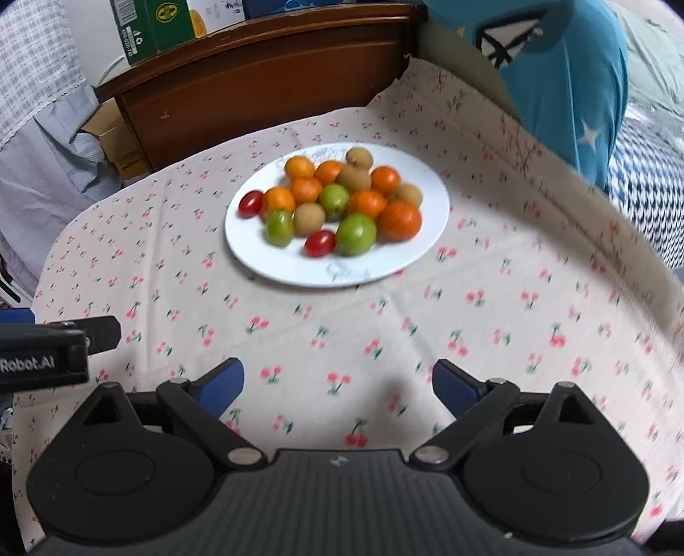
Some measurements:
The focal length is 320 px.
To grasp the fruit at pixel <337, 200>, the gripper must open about 2.6cm.
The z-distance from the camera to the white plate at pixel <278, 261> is 24.8cm.
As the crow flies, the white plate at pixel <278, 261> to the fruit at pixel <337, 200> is 7.2cm.
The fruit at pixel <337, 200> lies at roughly 26.3cm from the camera.
